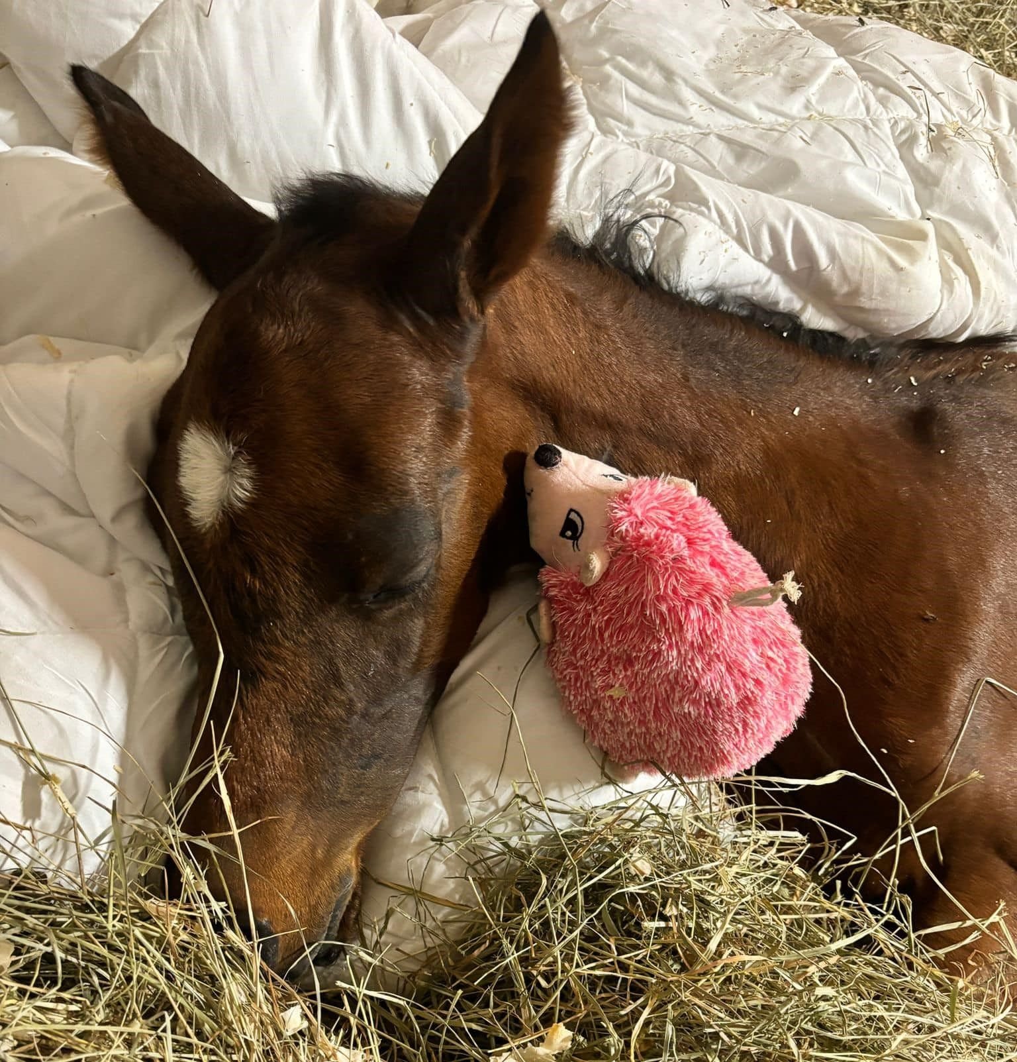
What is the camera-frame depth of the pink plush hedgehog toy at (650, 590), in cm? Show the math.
Opposite edges: (667, 476), (669, 773)
Real size across the view ≈ 13.2 cm
Size in pixels = √((669 - 667)² + (773 - 476)²) = 297 px
Focal length ≈ 1110 px
Depth = focal length · real size / size in pixels = 1110 · 13.2 / 297 = 49.3 cm
